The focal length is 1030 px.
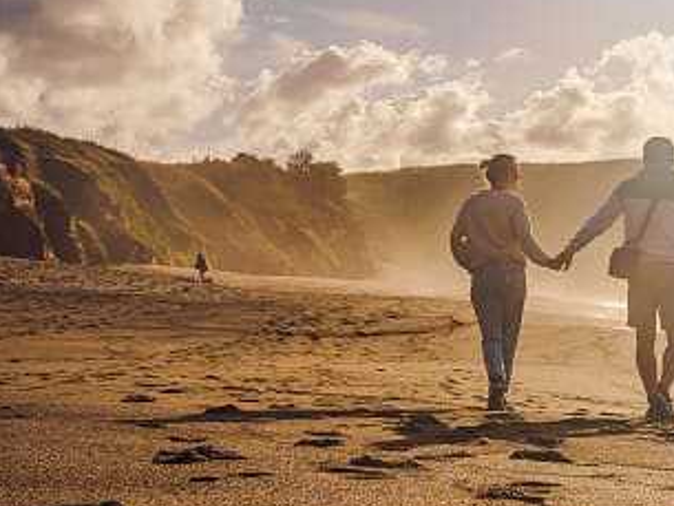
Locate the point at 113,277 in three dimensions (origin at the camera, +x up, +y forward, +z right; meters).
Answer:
(-0.53, 22.17, -4.29)

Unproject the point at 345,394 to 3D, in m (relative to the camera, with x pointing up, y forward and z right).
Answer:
(-0.92, 6.76, 0.07)

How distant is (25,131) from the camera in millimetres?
52887

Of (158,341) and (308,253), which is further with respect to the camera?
(308,253)

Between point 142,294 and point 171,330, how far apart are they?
16.3 feet

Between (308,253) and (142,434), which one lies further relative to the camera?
(308,253)

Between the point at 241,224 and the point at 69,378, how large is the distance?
56.1 metres

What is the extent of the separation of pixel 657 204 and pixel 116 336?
7.03 metres

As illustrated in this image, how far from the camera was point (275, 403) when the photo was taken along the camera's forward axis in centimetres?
606

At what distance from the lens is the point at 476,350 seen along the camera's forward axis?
1237 centimetres

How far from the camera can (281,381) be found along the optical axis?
7727mm

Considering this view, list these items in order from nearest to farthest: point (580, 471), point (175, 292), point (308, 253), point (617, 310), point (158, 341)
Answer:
point (580, 471) → point (158, 341) → point (175, 292) → point (617, 310) → point (308, 253)

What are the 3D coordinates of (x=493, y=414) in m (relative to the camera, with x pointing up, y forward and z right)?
(-0.94, 5.89, 0.90)

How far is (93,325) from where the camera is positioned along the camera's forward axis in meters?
13.0

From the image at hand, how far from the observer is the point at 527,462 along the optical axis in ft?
12.6

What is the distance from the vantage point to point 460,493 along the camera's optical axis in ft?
10.1

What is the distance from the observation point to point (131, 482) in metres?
3.21

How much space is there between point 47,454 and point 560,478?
1.73m

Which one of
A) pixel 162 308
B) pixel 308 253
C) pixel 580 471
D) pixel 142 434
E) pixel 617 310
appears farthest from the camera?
pixel 308 253

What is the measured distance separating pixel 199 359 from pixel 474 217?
12.2ft

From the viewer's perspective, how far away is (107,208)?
48672 mm

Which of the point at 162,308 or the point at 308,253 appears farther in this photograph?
the point at 308,253

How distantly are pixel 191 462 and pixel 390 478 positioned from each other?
722 mm
